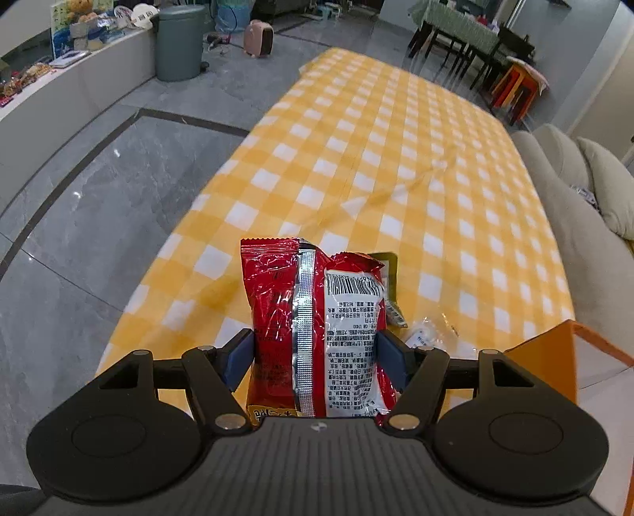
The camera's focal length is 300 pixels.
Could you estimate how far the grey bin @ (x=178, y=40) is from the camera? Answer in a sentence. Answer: Seen from the camera, the grey bin @ (x=178, y=40) lies at a depth of 973 millimeters.
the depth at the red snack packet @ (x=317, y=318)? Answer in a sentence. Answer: The distance from the camera to the red snack packet @ (x=317, y=318) is 130 millimeters.
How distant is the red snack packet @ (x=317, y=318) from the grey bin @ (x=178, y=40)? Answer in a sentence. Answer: The red snack packet @ (x=317, y=318) lies at a distance from the grey bin @ (x=178, y=40) of about 1514 millimeters.
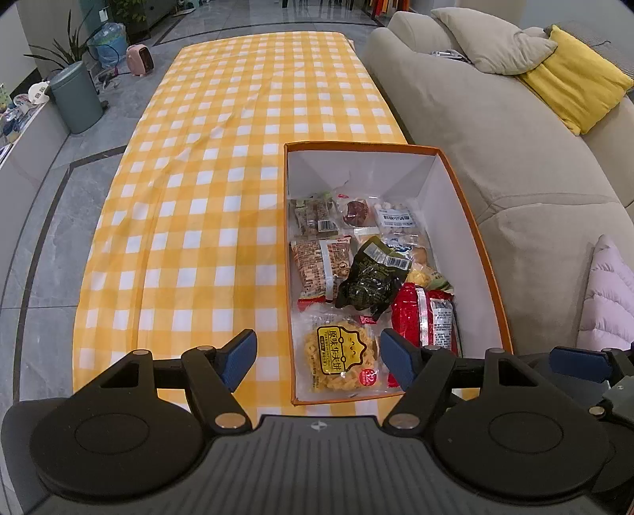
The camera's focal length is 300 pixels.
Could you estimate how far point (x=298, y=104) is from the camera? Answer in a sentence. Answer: Seen from the camera, point (x=298, y=104) lies at a depth of 563 millimeters.
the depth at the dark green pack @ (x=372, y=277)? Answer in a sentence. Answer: The distance from the camera to the dark green pack @ (x=372, y=277) is 329 millimeters.
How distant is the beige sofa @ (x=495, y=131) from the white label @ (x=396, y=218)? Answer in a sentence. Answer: The beige sofa @ (x=495, y=131) lies at a distance from the white label @ (x=396, y=218) of about 477 millimeters.
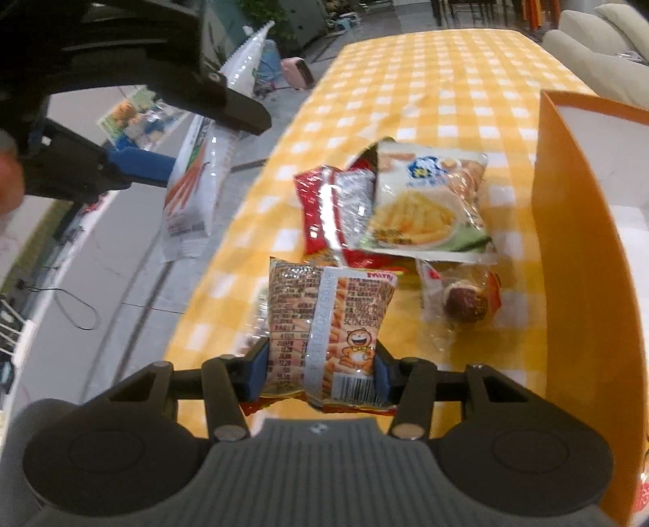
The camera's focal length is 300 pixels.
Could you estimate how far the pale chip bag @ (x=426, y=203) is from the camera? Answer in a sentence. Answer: Seen from the camera, the pale chip bag @ (x=426, y=203) lies at a depth of 206 millimeters.
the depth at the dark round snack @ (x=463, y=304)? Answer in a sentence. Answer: The distance from the camera to the dark round snack @ (x=463, y=304) is 175 millimeters.
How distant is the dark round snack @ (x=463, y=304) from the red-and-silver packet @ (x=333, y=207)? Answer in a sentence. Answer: The dark round snack @ (x=463, y=304) lies at a distance from the red-and-silver packet @ (x=333, y=207) of about 132 millimeters.
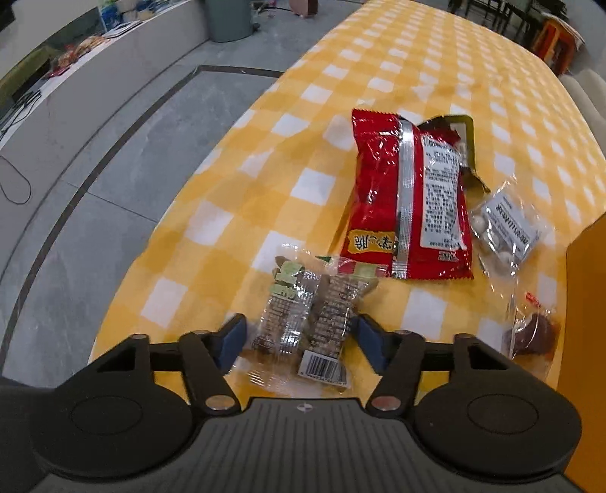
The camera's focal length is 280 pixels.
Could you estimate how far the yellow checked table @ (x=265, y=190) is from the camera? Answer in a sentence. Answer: Seen from the camera, the yellow checked table @ (x=265, y=190) lies at a depth of 203 millimeters.
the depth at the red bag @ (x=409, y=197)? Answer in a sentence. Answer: The distance from the camera to the red bag @ (x=409, y=197) is 161 millimeters.
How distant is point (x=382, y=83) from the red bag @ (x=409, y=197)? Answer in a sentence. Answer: Point (x=382, y=83) lies at a distance from the red bag @ (x=409, y=197) of about 200 millimeters.
